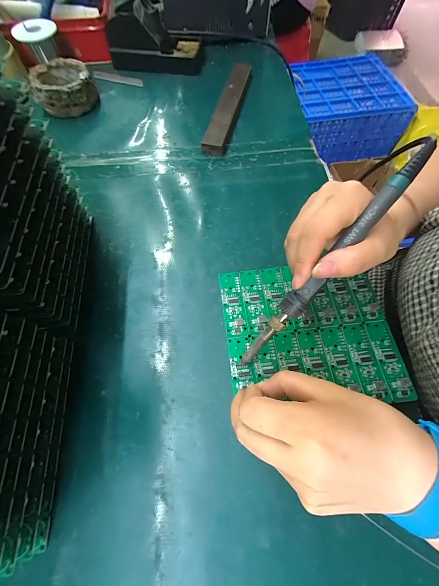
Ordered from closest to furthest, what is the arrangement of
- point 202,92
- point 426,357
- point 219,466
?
point 426,357 → point 219,466 → point 202,92

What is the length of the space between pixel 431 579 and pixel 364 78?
142.8 cm

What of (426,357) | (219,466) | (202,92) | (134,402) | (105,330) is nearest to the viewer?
(426,357)

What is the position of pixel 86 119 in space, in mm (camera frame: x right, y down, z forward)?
(-201, -263, 376)

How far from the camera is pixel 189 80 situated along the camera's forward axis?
16.62 inches

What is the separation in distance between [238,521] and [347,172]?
1164 mm

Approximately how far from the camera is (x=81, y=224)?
0.277 m

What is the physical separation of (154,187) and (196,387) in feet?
0.822

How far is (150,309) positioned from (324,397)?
0.175 meters

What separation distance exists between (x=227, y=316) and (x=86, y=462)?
0.165 meters

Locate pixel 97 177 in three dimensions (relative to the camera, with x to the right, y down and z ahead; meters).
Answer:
(-0.162, -0.152, 0.328)

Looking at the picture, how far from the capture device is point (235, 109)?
14.71 inches

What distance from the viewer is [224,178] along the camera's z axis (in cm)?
32.8

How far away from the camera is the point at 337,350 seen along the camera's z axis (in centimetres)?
22.2

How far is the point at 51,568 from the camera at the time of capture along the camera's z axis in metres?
0.172

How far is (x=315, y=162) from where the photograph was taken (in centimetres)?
33.4

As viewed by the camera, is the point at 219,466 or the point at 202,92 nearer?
the point at 219,466

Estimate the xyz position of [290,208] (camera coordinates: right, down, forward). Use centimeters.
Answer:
(8.7, -10.3, 30.4)

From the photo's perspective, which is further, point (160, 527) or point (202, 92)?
point (202, 92)

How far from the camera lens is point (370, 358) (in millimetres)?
219

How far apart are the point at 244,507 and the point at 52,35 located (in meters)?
0.626

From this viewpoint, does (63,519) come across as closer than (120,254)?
Yes

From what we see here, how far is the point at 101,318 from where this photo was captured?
0.251 meters
